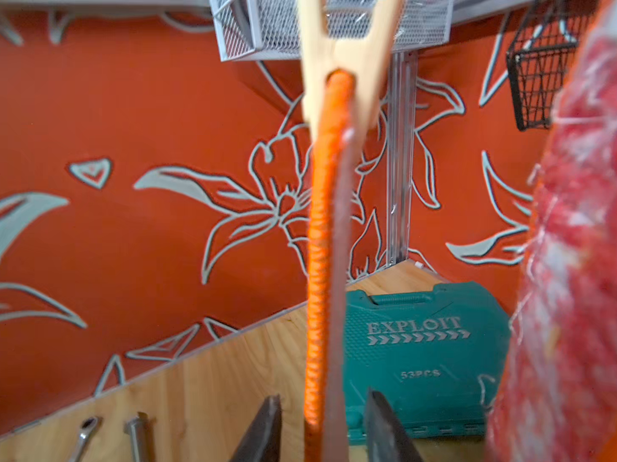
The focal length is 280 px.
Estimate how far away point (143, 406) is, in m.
0.35
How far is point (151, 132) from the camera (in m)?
0.36
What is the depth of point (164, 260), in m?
0.42
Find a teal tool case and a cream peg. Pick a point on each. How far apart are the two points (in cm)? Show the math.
Teal tool case: at (422, 350), depth ~ 31.8 cm
Cream peg: at (343, 47), depth ~ 6.6 cm
Gap across the image ~ 18.6 cm
Depth gap = 31.8 - 6.6 = 25.2 cm
Straight-line distance = sqrt(gap across the image**2 + depth gap**2) = sqrt(18.6**2 + 25.2**2) = 31.3 cm
